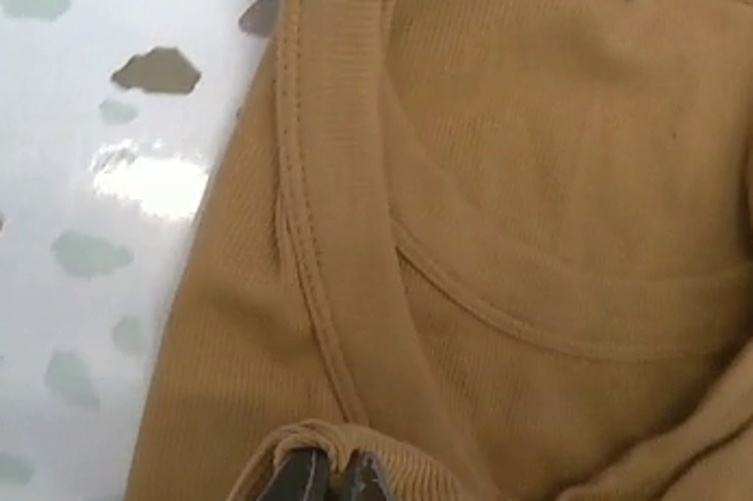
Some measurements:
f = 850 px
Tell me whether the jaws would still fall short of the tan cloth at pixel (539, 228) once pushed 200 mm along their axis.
no
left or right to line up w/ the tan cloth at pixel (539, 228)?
right
